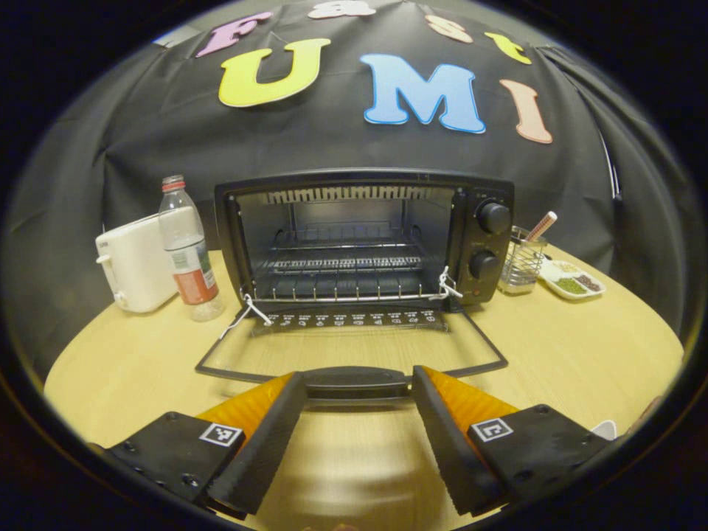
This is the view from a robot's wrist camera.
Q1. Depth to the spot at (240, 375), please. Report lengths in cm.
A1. From where the picture was taken, the spot at (240, 375) is about 19.9cm away.

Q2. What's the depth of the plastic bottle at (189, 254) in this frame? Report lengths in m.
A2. The camera sees the plastic bottle at (189, 254) at a depth of 0.264m.

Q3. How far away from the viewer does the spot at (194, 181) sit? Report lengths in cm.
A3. The range from the camera to the spot at (194, 181) is 51.1cm.

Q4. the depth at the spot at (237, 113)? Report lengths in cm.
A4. From where the picture was taken, the spot at (237, 113) is about 44.2cm away.

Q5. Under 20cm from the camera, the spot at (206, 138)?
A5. no

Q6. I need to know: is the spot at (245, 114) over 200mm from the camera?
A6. yes

